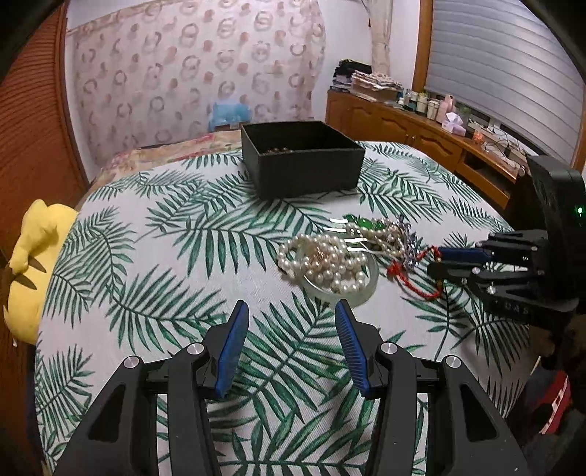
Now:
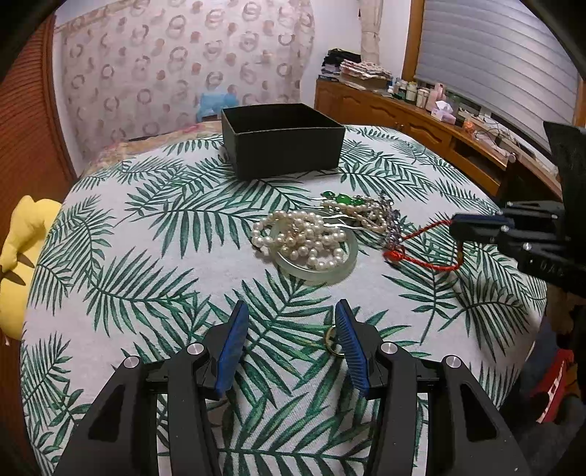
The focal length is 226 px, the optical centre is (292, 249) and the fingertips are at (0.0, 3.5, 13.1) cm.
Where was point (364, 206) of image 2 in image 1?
[385, 230]
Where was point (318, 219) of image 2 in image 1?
[341, 244]
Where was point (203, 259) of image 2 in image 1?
[229, 280]
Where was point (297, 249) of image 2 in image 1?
[323, 272]
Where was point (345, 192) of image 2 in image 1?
[365, 214]
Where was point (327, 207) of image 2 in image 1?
[349, 230]
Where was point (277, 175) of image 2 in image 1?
[299, 195]
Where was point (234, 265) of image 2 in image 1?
[261, 287]
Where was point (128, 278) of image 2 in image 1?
[153, 296]
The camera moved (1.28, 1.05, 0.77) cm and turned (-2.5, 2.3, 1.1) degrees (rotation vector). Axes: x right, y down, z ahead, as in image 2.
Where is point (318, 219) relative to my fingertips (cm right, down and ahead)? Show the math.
Match in image 1: (341, 244)
Lens distortion: small
Corrected for the turn = (341, 244) rotated by (2.5, -2.3, -1.1) degrees = (331, 233)
Shift in y = 233 - 219 = 14 px
Pixels from centre = 233 - 249 = -16 px
Depth = (focal length × move down - pixels from centre × move ahead) / shift = (226 × 1.05 - (-16) × 0.77) / 14 = (237.3 - (-12.32)) / 14 = 249.62 / 14 = 17.8 cm
Right of the camera = (x - centre x) × depth / focal length = (318 - 292) × 17.8 / 226 = 2.0 cm
Down from the camera = (y - centre y) × depth / focal length = (219 - 249) × 17.8 / 226 = -2.4 cm
Offset = (right, down, depth) - fingertips = (2.0, -2.4, 17.8) - (0.0, 3.5, 13.1) = (2.0, -5.9, 4.7) cm
Between the fingers? no
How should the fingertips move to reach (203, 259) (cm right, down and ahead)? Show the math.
Match in image 1: (229, 280)
Lens distortion: too large to triangulate
Estimated depth ≈ 16.5 cm
Right of the camera ≈ -6.9 cm
Down from the camera ≈ 0.8 cm
Offset = (right, down, depth) - fingertips = (-6.9, 0.8, 16.5) - (0.0, 3.5, 13.1) = (-6.9, -2.7, 3.4) cm
Between the fingers? no
